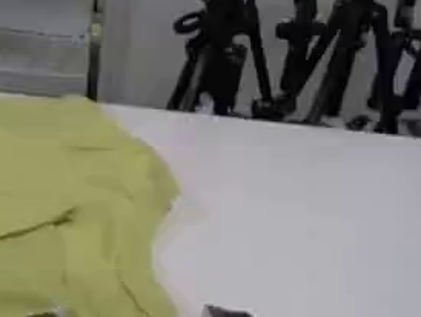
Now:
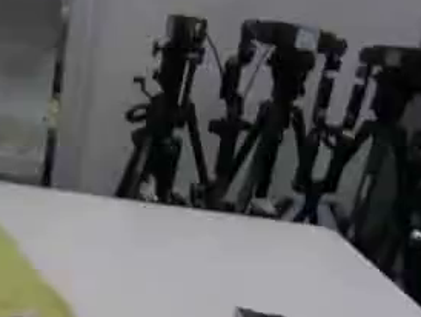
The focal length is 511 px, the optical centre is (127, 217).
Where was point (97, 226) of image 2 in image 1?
[167, 143]
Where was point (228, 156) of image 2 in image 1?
[297, 66]
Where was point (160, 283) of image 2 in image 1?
[262, 212]
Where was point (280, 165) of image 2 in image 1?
[355, 77]
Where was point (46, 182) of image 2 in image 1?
[93, 100]
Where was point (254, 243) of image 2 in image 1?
[363, 160]
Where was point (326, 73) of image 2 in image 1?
out of view
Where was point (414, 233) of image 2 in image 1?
out of view
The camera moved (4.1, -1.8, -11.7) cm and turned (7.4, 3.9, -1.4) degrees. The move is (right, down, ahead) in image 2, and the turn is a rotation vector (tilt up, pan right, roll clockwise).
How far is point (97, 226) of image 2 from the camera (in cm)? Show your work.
In image 1: (167, 143)
Lens distortion: small
Without the rotation = (167, 143) rotated by (-7.4, -3.9, 1.4) degrees = (133, 210)
Parallax in x = 133 - 97 = 36 px
Pixels from centre = 133 - 127 = 6 px
Depth = (focal length · move right - pixels from centre · move ahead) / parallax = (511 · 4.1 - 6 · (-11.7)) / 36 = (2095.1 - (-70.2)) / 36 = 2165.3 / 36 = 60.1 cm
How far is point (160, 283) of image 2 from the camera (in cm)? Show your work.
In image 1: (262, 212)
Lens distortion: small
Without the rotation = (262, 212) rotated by (-7.4, -3.9, 1.4) degrees = (225, 281)
Parallax in x = 225 - 160 = 65 px
Pixels from centre = 225 - 127 = 98 px
Depth = (focal length · move right - pixels from centre · move ahead) / parallax = (511 · 4.1 - 98 · (-11.7)) / 65 = (2095.1 - (-1146.6)) / 65 = 3241.7 / 65 = 49.9 cm
